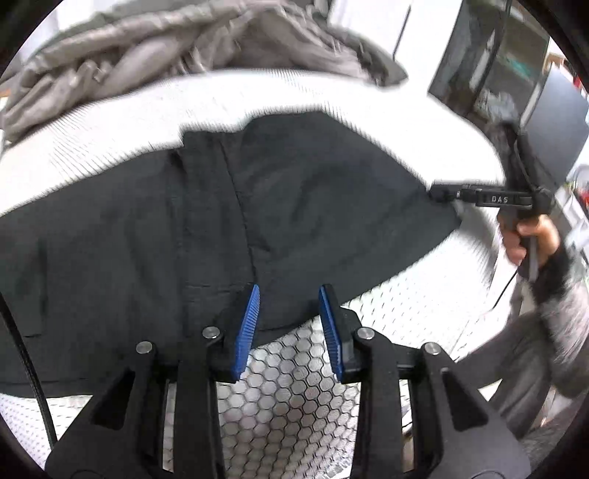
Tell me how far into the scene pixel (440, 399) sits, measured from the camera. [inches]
The depth is 1.6 in.
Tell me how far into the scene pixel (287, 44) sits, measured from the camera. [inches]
The depth is 19.3 in.
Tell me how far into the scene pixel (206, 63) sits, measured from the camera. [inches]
The depth is 19.0 in.
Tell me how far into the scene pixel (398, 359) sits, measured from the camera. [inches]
The depth is 2.5 in.
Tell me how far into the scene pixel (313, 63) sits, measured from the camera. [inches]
The depth is 22.7 in.
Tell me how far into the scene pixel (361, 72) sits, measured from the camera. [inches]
The depth is 27.3 in.
